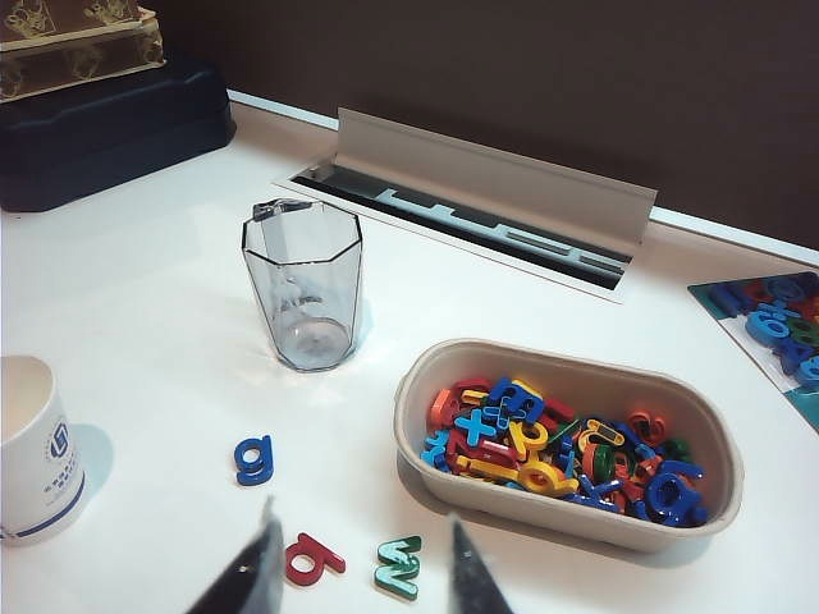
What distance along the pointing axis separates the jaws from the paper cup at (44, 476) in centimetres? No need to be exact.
14

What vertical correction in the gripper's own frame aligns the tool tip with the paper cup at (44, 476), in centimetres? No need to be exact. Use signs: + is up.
-15

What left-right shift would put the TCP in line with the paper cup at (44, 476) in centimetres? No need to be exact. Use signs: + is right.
-18

